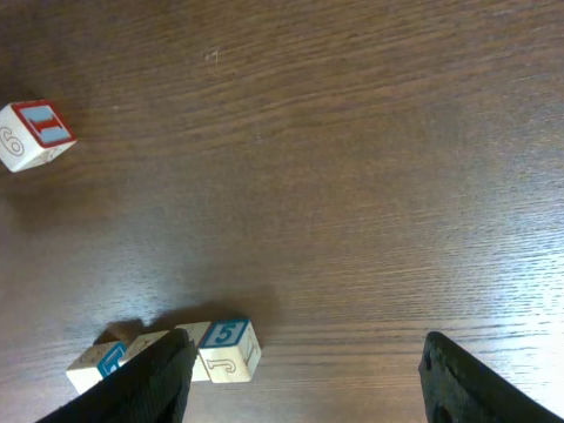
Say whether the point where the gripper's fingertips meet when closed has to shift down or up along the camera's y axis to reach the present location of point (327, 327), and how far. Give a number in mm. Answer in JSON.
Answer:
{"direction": "down", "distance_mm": 47}

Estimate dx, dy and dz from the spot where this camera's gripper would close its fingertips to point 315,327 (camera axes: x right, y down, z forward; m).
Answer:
(0.018, 0.047, 0.174)

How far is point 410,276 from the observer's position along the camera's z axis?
0.783ft

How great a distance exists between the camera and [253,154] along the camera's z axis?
0.765 feet

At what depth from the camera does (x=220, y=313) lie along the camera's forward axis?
0.929 feet

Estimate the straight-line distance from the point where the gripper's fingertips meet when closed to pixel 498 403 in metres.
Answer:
0.047

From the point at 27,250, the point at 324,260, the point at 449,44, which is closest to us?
the point at 449,44

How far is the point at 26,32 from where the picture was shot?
23.8cm

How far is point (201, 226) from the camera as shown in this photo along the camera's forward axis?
26.0 cm

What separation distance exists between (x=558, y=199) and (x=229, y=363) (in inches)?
8.87

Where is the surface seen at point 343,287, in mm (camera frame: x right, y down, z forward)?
(41, 50, 252)

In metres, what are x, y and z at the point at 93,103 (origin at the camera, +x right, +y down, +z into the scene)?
(-0.118, -0.067, 0.245)

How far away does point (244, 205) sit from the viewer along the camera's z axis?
247 mm

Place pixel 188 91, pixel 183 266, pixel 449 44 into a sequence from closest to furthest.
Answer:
1. pixel 449 44
2. pixel 188 91
3. pixel 183 266

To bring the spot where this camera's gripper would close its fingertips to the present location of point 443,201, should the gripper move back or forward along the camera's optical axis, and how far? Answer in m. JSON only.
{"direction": "forward", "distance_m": 0.122}

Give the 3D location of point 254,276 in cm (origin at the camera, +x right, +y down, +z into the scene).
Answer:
(-1.9, 4.5, 26.5)

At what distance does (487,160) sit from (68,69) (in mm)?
254

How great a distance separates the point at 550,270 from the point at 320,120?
0.537ft

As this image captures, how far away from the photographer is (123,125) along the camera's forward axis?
0.246 metres

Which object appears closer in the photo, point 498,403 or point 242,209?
point 498,403

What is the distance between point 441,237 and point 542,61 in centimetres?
10.6

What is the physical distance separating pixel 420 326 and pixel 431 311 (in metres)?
0.014

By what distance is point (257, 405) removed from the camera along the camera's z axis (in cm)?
31.0

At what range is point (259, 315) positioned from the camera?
0.907 ft

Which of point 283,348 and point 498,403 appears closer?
point 498,403

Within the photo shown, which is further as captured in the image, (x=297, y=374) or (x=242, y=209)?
(x=297, y=374)

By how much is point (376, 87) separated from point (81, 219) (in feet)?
0.725
